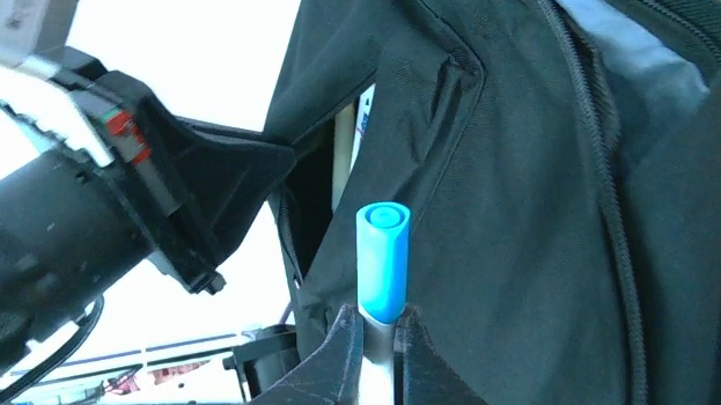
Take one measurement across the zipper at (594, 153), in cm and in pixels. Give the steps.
Real span: about 11.2 cm
Edges: (561, 15), (646, 367)
Span in pixels = sqrt((646 - 561)^2 + (367 - 15)^2) = 362 px
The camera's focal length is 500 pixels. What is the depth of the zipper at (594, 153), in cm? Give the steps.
Depth = focal length * real span / span in pixels = 500 * 11.2 / 362 = 15.5 cm
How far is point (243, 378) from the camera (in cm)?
39.8
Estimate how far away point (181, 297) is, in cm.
71.5
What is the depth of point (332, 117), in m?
0.29
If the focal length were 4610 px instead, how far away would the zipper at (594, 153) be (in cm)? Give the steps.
Depth = focal length * real span / span in pixels = 4610 * 11.2 / 362 = 142.6 cm
